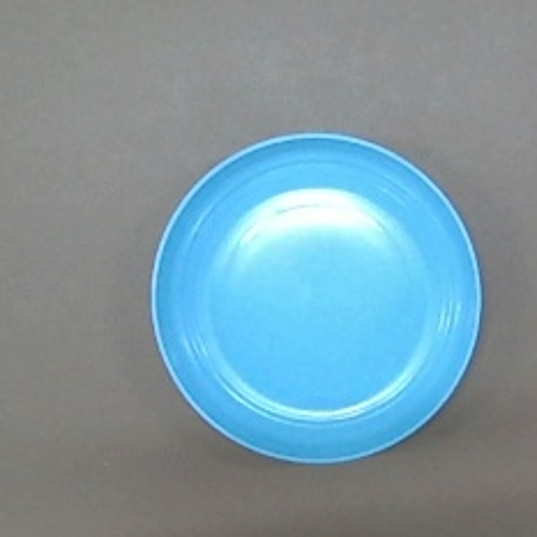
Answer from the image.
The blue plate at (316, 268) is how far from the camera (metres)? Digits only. 0.553
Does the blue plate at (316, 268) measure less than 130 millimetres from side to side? No.
